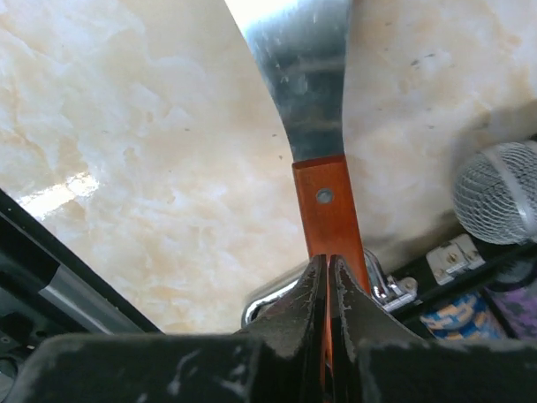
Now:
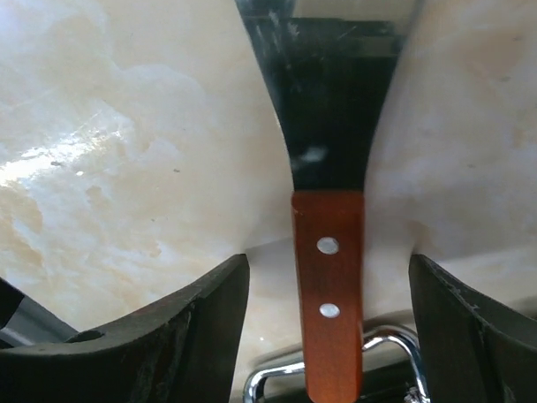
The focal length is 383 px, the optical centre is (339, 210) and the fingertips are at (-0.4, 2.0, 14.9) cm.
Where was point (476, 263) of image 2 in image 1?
[401, 185]
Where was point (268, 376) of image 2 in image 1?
[260, 306]
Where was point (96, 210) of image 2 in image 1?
[130, 167]
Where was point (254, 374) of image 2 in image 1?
[249, 306]
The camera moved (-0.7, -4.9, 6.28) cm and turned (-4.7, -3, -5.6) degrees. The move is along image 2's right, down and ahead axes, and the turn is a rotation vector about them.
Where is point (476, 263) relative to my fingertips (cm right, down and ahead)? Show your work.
Same point in image 1: (401, 185)
Lens distortion: small
Corrected for the turn = (401, 185) rotated by (4.7, 3, 5.6) degrees = (426, 160)
Parallax in y = 160 - 263 = -103 px
Pixels from centre = 160 - 210 = -50 px
Depth = (focal length * move down - pixels from centre * move ahead) / parallax = (383 * (-4.9) - (-50) * 6.28) / (-103) = (-1876.7 - (-314)) / (-103) = -1562.7 / (-103) = 15.2 cm
Right of the camera = (x - centre x) * depth / focal length = (476 - 339) * 15.2 / 383 = 5.4 cm
Down from the camera = (y - centre y) * depth / focal length = (263 - 210) * 15.2 / 383 = 2.1 cm
From the fingertips = (right, down, depth) - fingertips = (5.4, 2.1, 15.2) - (-0.4, 2.0, 14.9) = (5.8, 0.1, 0.3) cm
Would closing now pinch that exact spot? no
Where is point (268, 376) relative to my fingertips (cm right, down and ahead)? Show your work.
Same point in image 1: (260, 306)
Lens distortion: small
Corrected for the turn = (260, 306) rotated by (4.7, 3, 5.6) degrees = (275, 266)
Parallax in y = 266 - 376 = -110 px
Pixels from centre = 266 - 210 = 56 px
Depth = (focal length * move down - pixels from centre * move ahead) / parallax = (383 * (-4.9) - 56 * 6.28) / (-110) = (-1876.7 - 351.68) / (-110) = -2228.38 / (-110) = 20.3 cm
Right of the camera = (x - centre x) * depth / focal length = (268 - 339) * 20.3 / 383 = -3.8 cm
Down from the camera = (y - centre y) * depth / focal length = (376 - 210) * 20.3 / 383 = 8.8 cm
From the fingertips = (right, down, depth) - fingertips = (-3.8, 8.8, 20.3) - (-0.4, 2.0, 14.9) = (-3.4, 6.8, 5.4) cm
Would closing now pinch that exact spot? no
